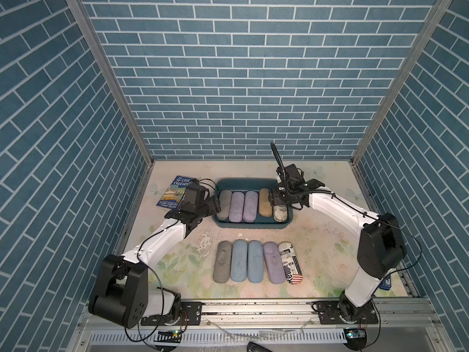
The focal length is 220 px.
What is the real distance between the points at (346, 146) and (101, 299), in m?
1.233
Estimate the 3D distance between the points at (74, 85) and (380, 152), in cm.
129.2
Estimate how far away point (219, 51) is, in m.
0.826
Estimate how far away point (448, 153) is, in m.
0.701
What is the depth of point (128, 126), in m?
1.058
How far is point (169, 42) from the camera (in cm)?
80.8
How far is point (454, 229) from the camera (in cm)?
68.7
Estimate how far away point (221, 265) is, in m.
0.833
